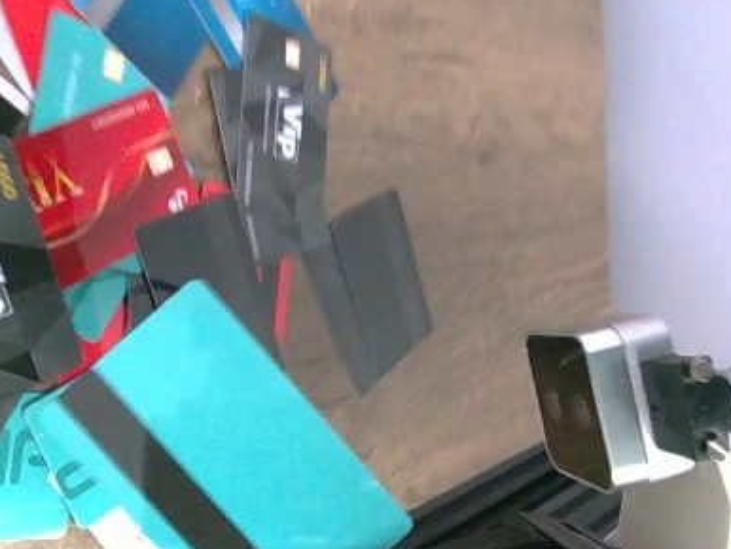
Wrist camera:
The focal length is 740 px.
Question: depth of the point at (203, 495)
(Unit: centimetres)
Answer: About 17.7 cm.

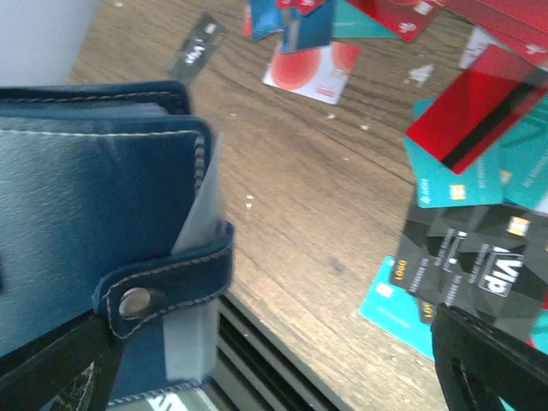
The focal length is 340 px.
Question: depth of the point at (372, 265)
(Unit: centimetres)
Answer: About 27.0 cm.

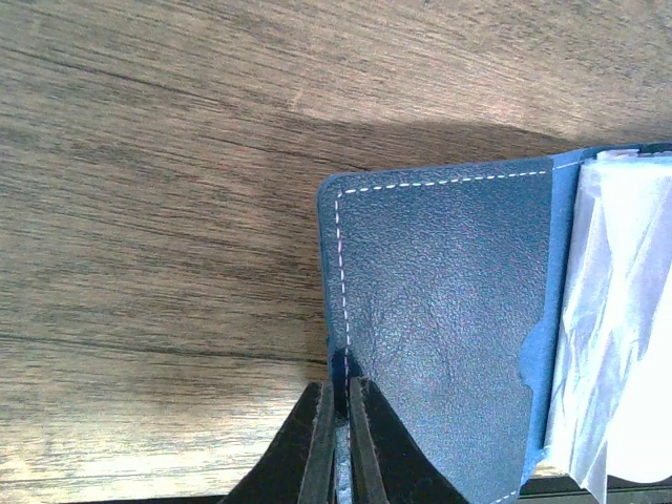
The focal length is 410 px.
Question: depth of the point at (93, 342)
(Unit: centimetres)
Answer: About 9.7 cm.

